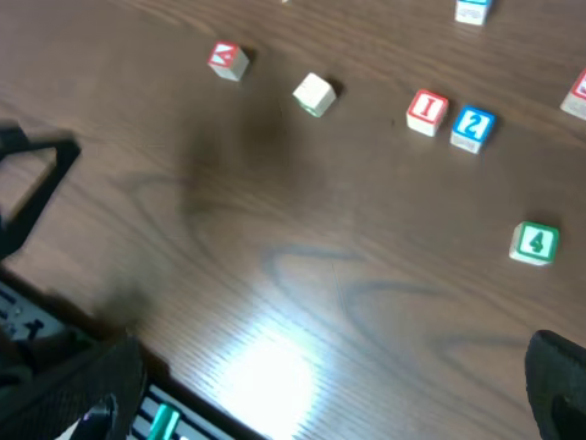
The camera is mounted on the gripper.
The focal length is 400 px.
How far should you strafe to line up with the blue-faced cube at (475, 121)? Reply in plain English. Answer: That's 137 mm right.
How far should you strafe to line up with the wooden cube at (228, 61)? Reply in plain English. Answer: That's 115 mm left.
How far should you strafe to line up with the white-and-green cube at (535, 237)? Reply in plain English. Answer: That's 177 mm right.
In the wrist cam view, is the wooden cube at (228, 61) up or down from where the gripper points, and by how much? Reply in plain English. Answer: Estimate: 46 mm up.
How far must you still advance to be level with the blue-faced cube at (475, 121)? Reply in plain English. Answer: 304 mm along the approach axis.
So how far away from us is the white-and-green cube at (535, 237) in this picture? Reply in plain English. Answer: Roughly 339 mm from the viewpoint.
